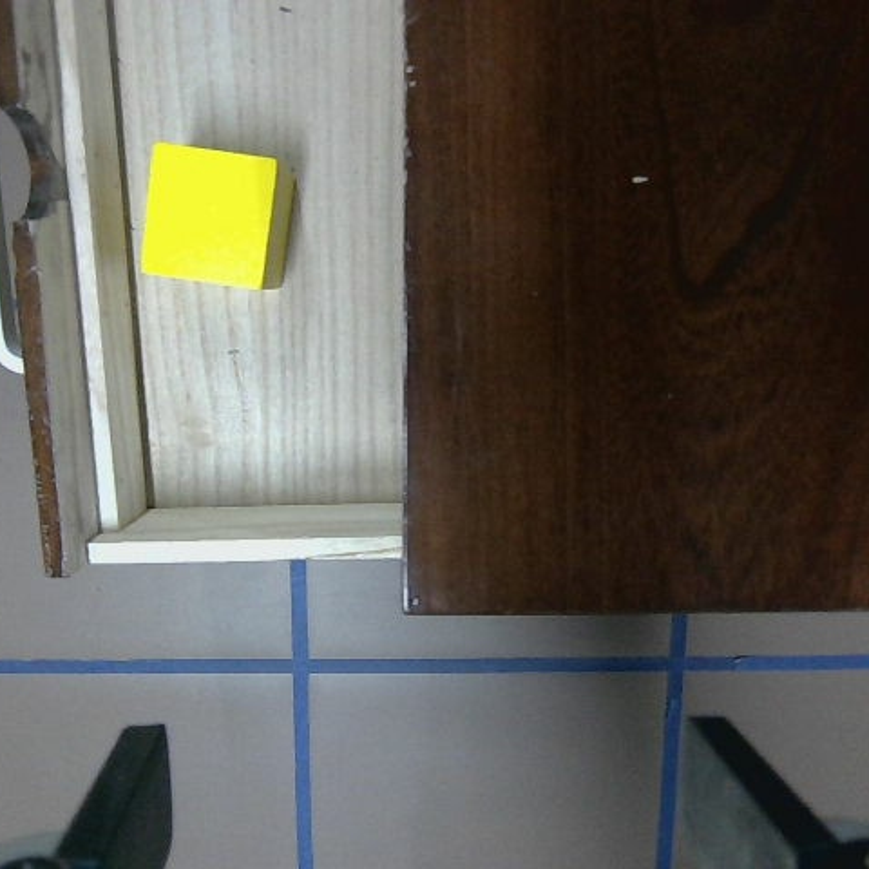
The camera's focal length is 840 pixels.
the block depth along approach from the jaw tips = 178 mm
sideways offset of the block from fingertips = 66 mm to the left
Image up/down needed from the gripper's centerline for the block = up
